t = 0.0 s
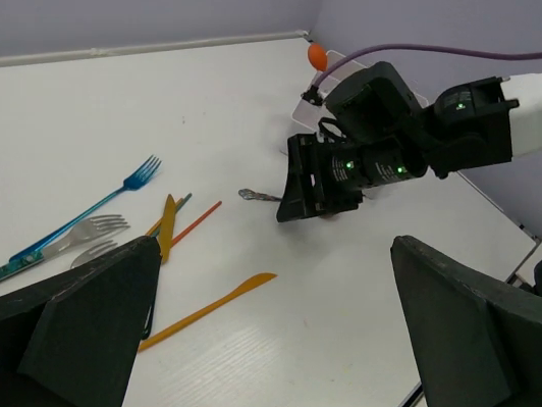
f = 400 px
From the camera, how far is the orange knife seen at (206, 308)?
45.2 cm
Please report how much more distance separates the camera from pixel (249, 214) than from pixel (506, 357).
49.2 cm
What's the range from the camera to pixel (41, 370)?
8.1 cm
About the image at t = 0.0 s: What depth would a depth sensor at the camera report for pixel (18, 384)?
7.4 cm
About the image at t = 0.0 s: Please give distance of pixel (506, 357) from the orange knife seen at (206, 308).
40.9 cm
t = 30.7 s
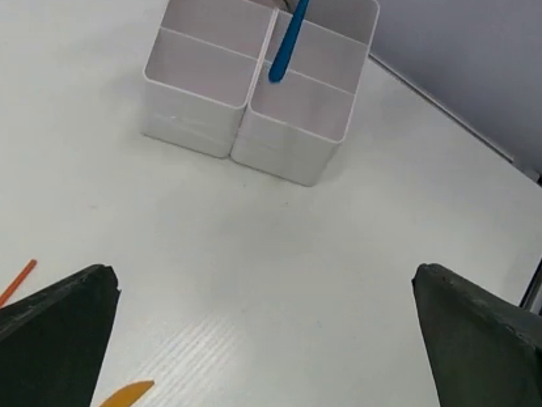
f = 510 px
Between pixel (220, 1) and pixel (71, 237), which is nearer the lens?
Pixel (71, 237)
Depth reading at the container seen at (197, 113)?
46.3 cm
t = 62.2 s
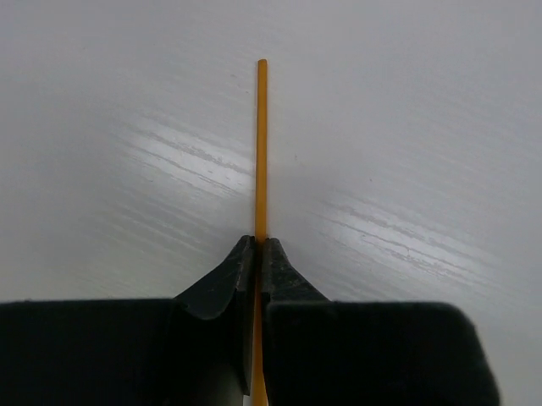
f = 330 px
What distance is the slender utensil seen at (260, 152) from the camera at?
14.9 cm
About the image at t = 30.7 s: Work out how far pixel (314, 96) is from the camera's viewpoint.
48.0 cm
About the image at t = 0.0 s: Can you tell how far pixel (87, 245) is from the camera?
45.9 cm
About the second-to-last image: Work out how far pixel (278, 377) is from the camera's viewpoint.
39.1 cm
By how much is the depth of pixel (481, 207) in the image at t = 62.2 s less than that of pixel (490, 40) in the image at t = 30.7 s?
49.5 cm
